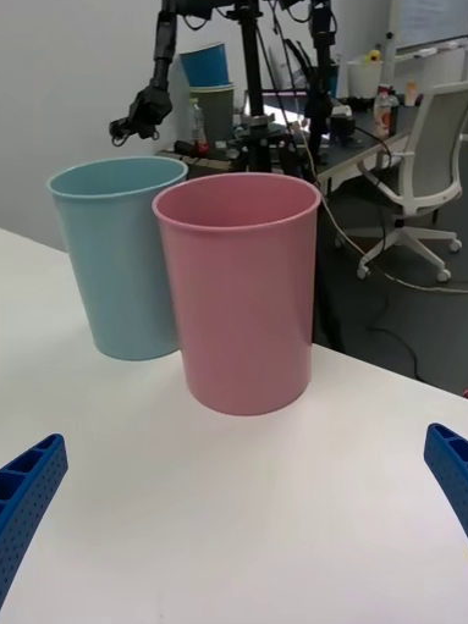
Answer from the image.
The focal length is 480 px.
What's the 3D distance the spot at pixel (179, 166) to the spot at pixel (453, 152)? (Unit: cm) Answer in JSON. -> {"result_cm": 219}
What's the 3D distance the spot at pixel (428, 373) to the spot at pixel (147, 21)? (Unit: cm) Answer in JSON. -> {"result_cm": 174}
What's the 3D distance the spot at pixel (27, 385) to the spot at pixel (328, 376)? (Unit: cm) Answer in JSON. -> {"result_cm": 37}
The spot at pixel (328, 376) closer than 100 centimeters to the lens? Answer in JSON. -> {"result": true}
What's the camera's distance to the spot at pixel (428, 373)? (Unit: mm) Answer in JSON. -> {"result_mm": 1835}
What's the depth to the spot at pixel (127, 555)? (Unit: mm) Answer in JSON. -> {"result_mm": 396}
